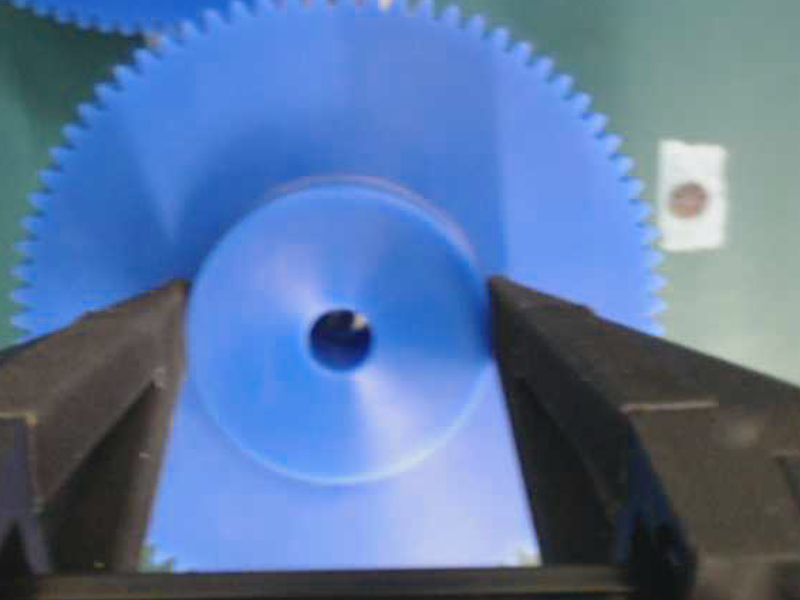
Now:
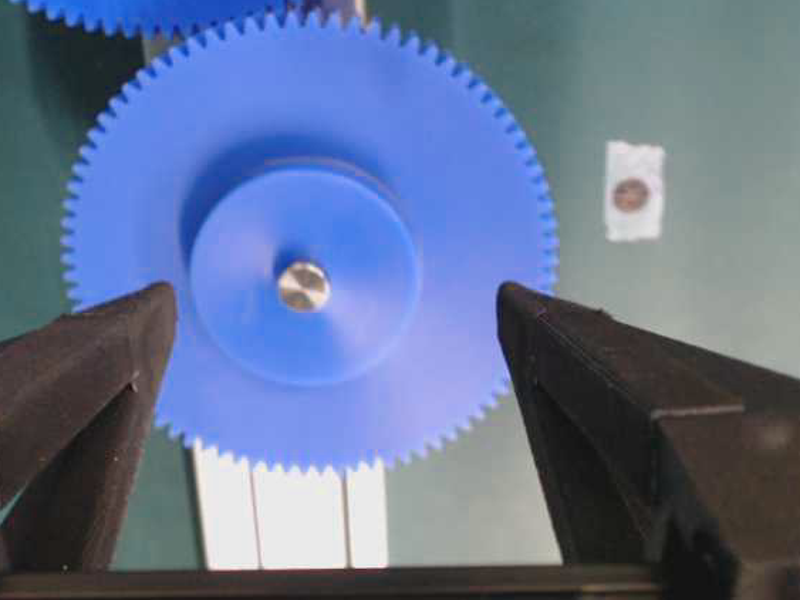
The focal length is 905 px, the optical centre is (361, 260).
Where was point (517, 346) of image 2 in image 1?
on the gripper
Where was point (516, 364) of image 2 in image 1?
on the gripper
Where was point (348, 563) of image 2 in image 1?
out of view
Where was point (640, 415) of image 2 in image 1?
on the gripper
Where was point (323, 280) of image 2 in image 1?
moved
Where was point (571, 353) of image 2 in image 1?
on the gripper
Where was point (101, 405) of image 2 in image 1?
on the gripper
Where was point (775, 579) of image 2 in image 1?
on the gripper
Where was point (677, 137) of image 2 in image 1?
[739, 134]
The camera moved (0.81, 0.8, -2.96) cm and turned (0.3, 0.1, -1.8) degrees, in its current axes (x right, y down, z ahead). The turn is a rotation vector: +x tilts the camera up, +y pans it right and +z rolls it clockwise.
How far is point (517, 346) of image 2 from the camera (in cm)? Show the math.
Same point in image 1: it moves with the camera, so can't triangulate
Estimated depth: about 14.8 cm
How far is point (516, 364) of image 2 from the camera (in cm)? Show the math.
Same point in image 1: it moves with the camera, so can't triangulate
Estimated depth: about 15.1 cm
